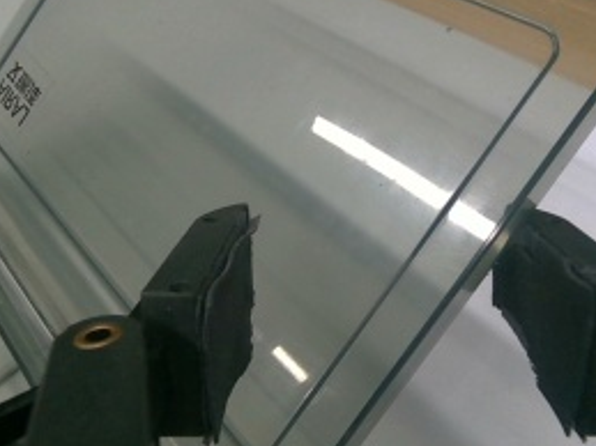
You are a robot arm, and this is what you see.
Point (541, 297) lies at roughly 8 cm from the camera.
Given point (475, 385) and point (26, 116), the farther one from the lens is point (26, 116).
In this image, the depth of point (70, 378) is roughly 6 cm.
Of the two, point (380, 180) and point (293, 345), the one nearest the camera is point (293, 345).
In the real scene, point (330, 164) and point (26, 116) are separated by 15 cm, point to point.
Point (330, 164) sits 19 cm from the camera.
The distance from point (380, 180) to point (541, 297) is 11 cm.
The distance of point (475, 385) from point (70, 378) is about 11 cm.
